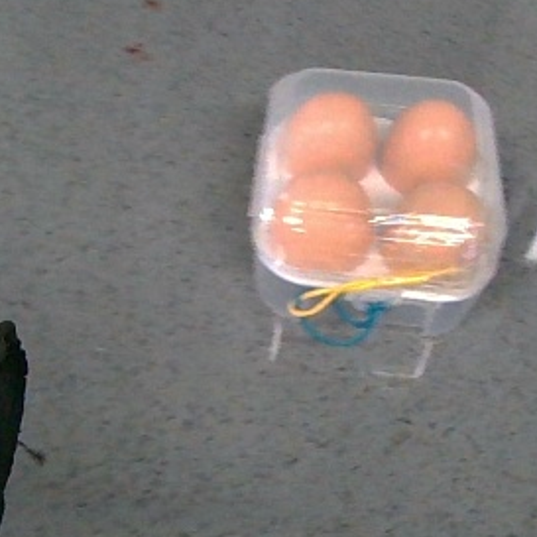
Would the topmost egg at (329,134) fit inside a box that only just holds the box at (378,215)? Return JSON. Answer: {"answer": "yes"}
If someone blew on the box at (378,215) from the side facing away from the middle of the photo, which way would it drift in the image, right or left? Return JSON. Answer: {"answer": "left"}
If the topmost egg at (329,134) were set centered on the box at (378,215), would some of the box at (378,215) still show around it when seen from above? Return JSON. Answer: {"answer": "yes"}
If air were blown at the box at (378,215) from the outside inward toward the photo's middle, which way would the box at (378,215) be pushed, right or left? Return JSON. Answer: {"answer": "left"}
